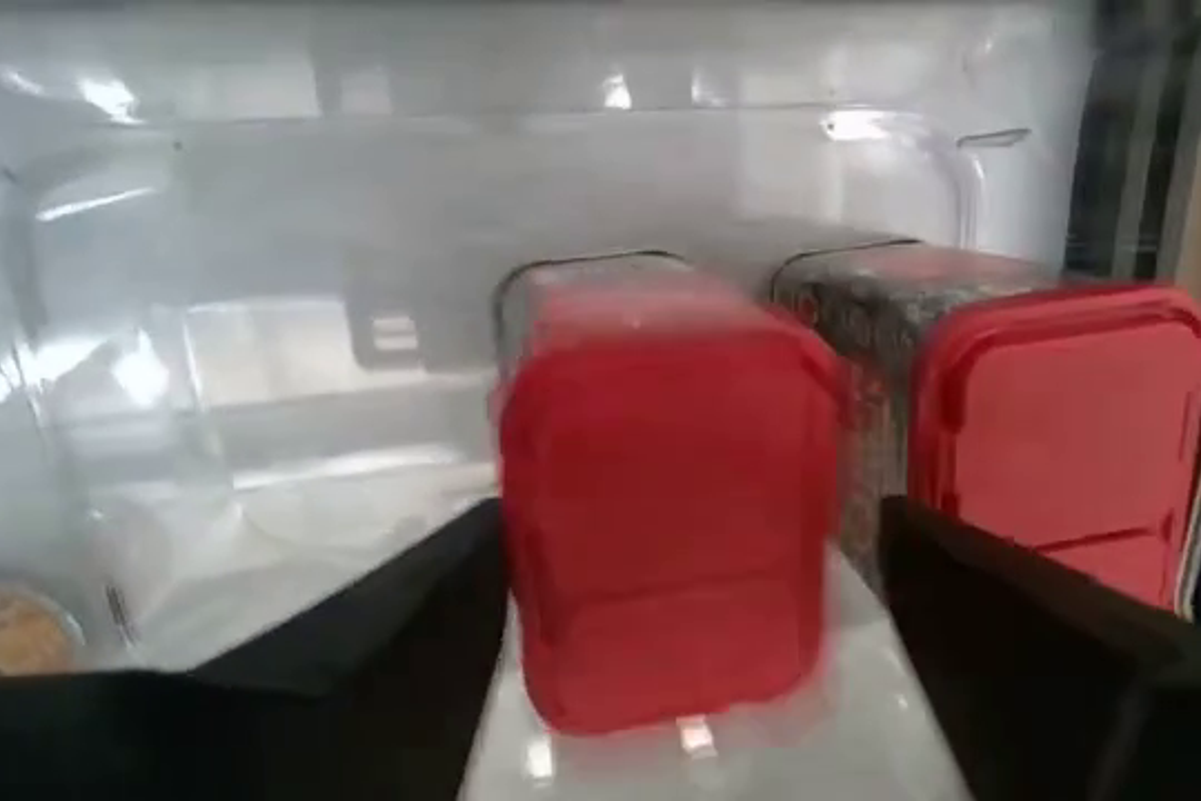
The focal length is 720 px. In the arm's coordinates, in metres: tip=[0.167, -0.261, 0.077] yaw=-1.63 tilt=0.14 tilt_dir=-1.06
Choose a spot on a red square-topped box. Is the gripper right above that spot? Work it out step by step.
Red square-topped box: at (668, 523)
Where the gripper would land: (707, 525)
Error right in the picture ≈ -0.007 m
Error up in the picture ≈ 0.006 m
Picture right, in the arm's axes = (cos(yaw), sin(yaw)) = (cos(-1.63), sin(-1.63)) = (-0.059, -0.998)
Picture up, in the arm's axes = (-sin(yaw), cos(yaw)) = (0.998, -0.059)
Move = error right · picture right + error up · picture up = -0.007 · (-0.059, -0.998) + 0.006 · (0.998, -0.059) = (0.006, 0.007) m
Target = tip + move = (0.167, -0.261) + (0.006, 0.007) = (0.173, -0.254) m
Length of the move = √(0.006² + 0.007²) = 0.009 m
Lined up (within 0.02 m)? 0.009 < 0.02, so yes
